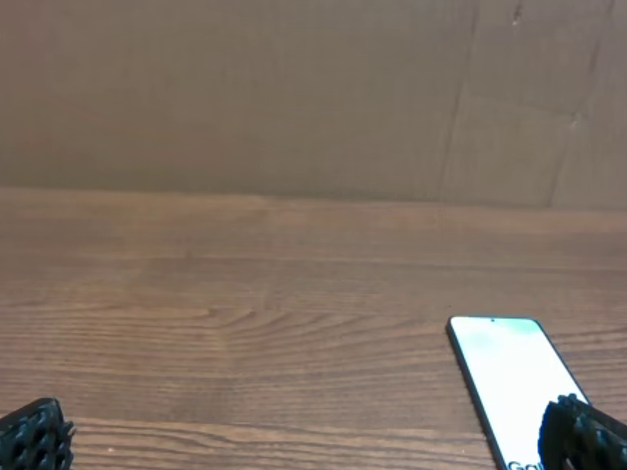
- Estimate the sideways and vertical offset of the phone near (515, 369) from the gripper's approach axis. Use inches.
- right 6.2 in, then down 5.8 in
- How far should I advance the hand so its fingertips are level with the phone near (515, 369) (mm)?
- 197 mm
